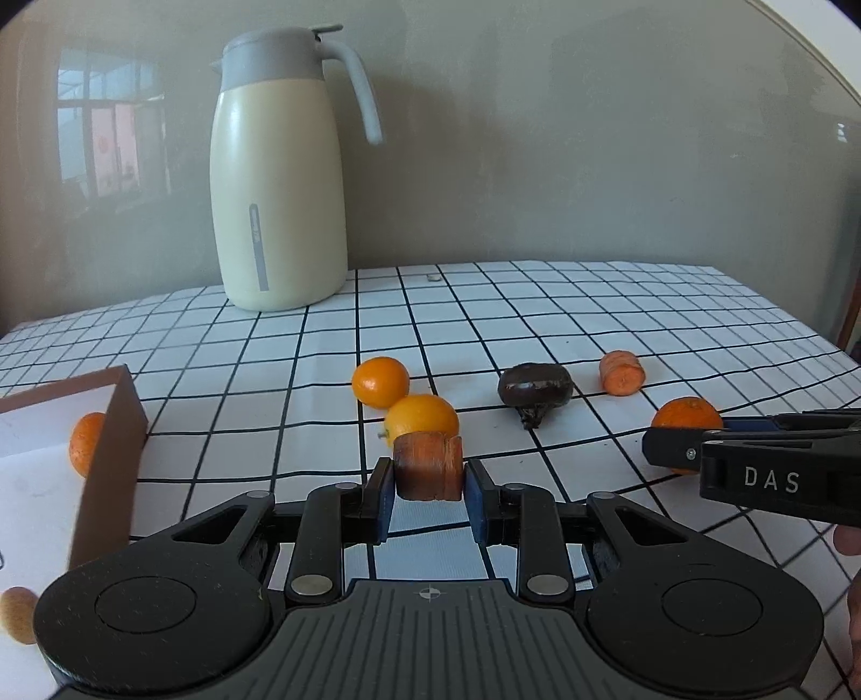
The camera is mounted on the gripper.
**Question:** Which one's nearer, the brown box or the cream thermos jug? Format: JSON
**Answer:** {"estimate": "brown box"}

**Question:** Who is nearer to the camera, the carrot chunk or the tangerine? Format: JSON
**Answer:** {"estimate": "carrot chunk"}

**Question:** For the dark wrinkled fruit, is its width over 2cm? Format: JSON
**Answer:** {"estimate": true}

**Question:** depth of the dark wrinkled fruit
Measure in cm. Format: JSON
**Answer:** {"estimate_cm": 21.6}

